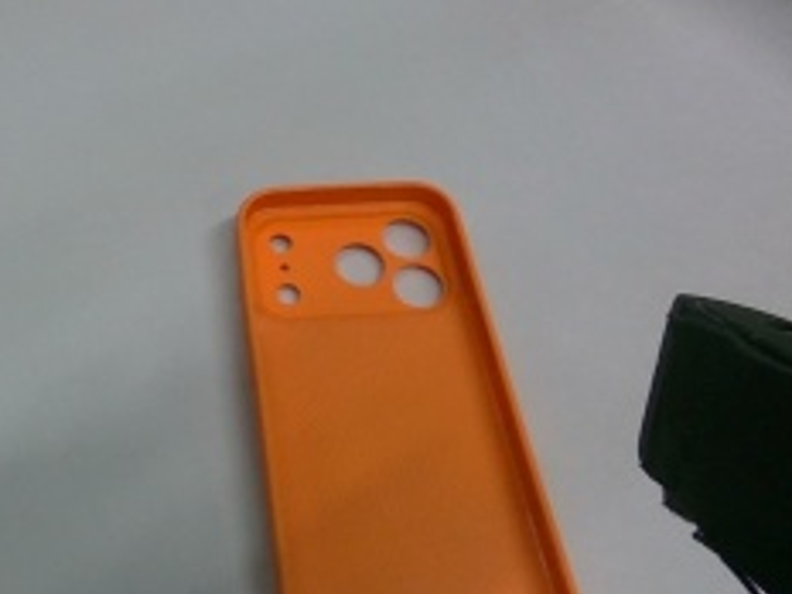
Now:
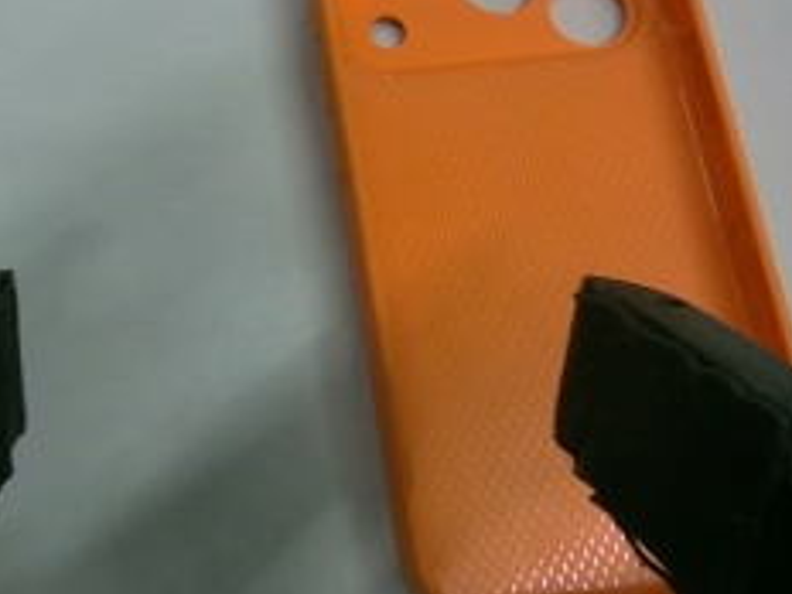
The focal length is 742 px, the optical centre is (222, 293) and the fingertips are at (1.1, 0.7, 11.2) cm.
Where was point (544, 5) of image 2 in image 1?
[390, 282]
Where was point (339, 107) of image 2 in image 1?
[251, 340]
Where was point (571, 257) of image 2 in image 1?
[407, 445]
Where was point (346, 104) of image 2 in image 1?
[256, 338]
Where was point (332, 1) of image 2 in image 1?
[251, 273]
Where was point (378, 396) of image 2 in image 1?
[272, 530]
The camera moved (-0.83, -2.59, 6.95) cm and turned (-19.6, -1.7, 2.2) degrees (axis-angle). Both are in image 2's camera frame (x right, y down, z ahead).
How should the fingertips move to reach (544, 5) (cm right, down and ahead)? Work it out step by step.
Match in image 1: (390, 282)
Lens distortion: small
Corrected for the turn = (390, 282) rotated by (19.6, 1.7, -2.2) degrees = (420, 8)
Disparity in x = 420 − 544 = -124 px
Pixels from centre = 420 − 222 = 198 px
Depth = (focal length × move right − pixels from centre × move ahead) / disparity = (742 × (-0.83) − 198 × 6.95) / (-124) = (-615.86 − 1376.1) / (-124) = -1991.96 / (-124) = 16.1 cm
Right of the camera = (x − centre x) × depth / focal length = (544 − 222) × 16.1 / 742 = 7.0 cm
Down from the camera = (y − centre y) × depth / focal length = (5 − 293) × 16.1 / 742 = -6.2 cm
From the fingertips = (right, down, depth) − fingertips = (7.0, -6.2, 16.1) − (1.1, 0.7, 11.2) = (5.9, -6.9, 4.9) cm
Is that point where the fingertips would close? no
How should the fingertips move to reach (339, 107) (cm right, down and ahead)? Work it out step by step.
Match in image 1: (251, 340)
Lens distortion: small
Corrected for the turn = (251, 340) rotated by (19.6, 1.7, -2.2) degrees = (272, 79)
Disparity in x = 272 − 339 = -67 px
Pixels from centre = 272 − 222 = 50 px
Depth = (focal length × move right − pixels from centre × move ahead) / disparity = (742 × (-0.83) − 50 × 6.95) / (-67) = (-615.86 − 347.5) / (-67) = -963.36 / (-67) = 14.4 cm
Right of the camera = (x − centre x) × depth / focal length = (339 − 222) × 14.4 / 742 = 2.3 cm
Down from the camera = (y − centre y) × depth / focal length = (107 − 293) × 14.4 / 742 = -3.6 cm
From the fingertips = (right, down, depth) − fingertips = (2.3, -3.6, 14.4) − (1.1, 0.7, 11.2) = (1.2, -4.3, 3.2) cm
Is that point where the fingertips would close? no
